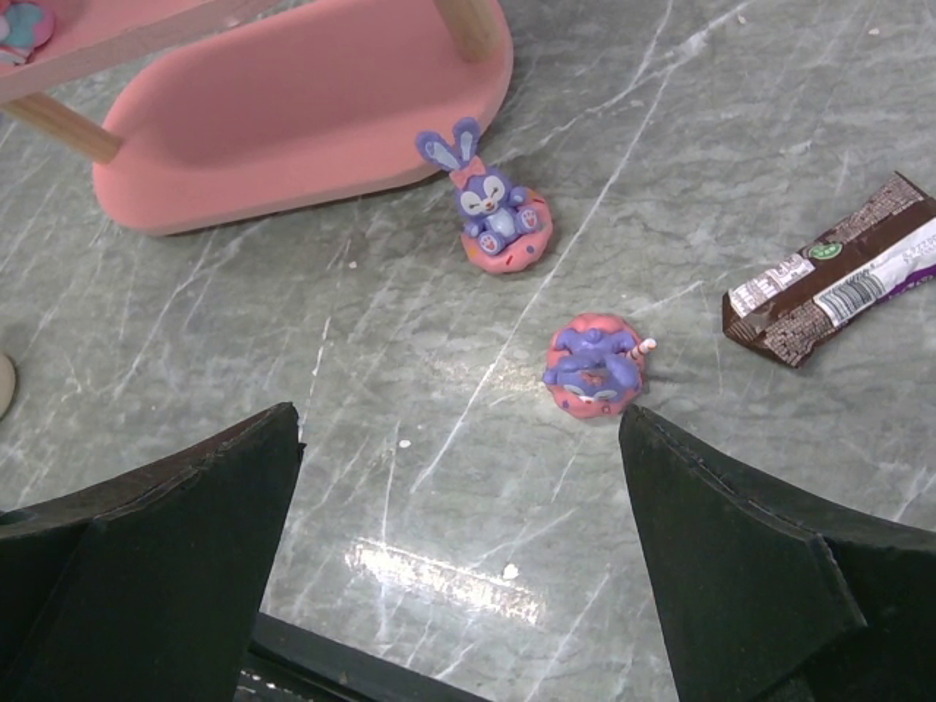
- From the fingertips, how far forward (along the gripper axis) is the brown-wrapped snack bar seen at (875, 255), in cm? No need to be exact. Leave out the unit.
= 15
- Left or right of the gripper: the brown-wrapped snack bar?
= right
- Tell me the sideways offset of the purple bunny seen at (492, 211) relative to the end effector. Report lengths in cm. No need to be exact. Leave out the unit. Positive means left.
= -1
